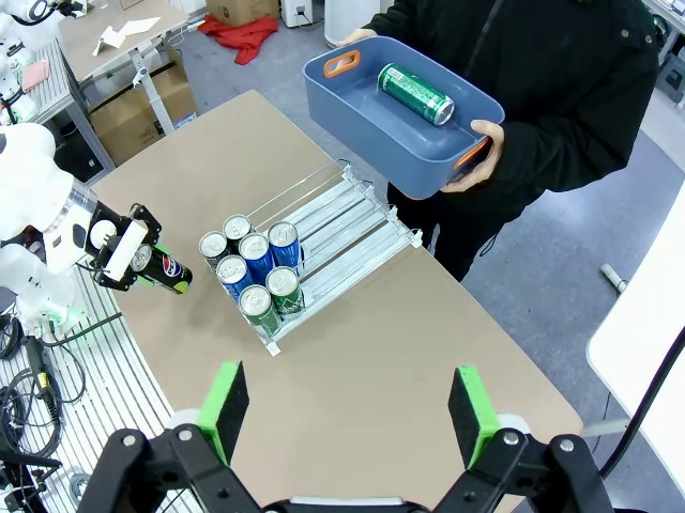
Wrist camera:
Which one is farther, camera-wise: the point at (229, 127) or the point at (125, 73)?

the point at (125, 73)

Is the point at (347, 128) at less than 1.2 m from the camera? (Y/N)

Y

whether the point at (26, 298) is farther from the viewer than the point at (527, 177)
(Y/N)

Y

